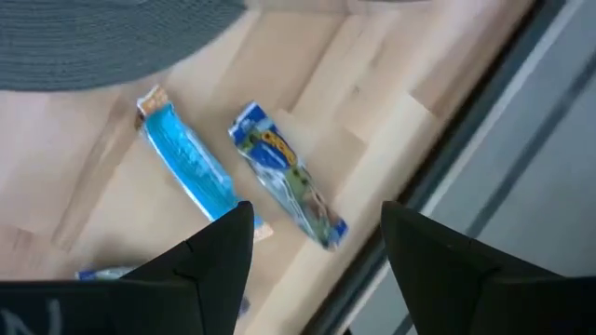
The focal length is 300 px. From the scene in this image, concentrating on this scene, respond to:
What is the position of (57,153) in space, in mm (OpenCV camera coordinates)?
(-165, -9, 208)

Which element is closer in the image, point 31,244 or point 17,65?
point 17,65

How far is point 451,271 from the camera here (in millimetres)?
69

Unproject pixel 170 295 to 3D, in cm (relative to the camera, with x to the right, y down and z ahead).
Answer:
(-1.9, 2.0, 4.6)

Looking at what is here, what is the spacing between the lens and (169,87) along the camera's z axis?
0.213 m

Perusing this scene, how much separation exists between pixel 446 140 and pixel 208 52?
21.0 cm

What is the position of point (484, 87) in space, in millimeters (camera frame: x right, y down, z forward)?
(163, -68, 261)

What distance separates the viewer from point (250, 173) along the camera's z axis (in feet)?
0.797

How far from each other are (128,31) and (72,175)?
108 mm

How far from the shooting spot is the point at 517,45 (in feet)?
0.834

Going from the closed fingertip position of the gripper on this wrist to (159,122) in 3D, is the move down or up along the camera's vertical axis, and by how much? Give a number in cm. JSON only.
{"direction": "up", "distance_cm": 4.7}

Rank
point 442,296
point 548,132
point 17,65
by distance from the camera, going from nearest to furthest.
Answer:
1. point 442,296
2. point 17,65
3. point 548,132

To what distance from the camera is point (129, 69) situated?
0.203 m

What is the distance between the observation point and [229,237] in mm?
76

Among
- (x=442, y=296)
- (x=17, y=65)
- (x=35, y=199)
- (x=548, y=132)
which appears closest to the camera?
(x=442, y=296)

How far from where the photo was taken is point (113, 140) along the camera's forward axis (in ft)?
0.701

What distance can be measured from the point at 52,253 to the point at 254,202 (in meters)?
0.154

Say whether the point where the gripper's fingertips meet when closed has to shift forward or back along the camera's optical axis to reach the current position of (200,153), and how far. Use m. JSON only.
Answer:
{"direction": "forward", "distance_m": 0.101}

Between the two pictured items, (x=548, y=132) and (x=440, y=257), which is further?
(x=548, y=132)

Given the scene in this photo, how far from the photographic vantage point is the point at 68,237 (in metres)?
0.224

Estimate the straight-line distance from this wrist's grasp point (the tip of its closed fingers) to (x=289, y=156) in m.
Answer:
0.122

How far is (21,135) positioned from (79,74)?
0.186ft

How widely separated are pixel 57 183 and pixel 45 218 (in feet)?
0.092

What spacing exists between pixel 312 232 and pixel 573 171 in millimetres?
1861

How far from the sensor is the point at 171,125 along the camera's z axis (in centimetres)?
19.6

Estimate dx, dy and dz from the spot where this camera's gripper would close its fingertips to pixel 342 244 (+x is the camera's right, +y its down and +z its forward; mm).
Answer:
(31, 54, 170)
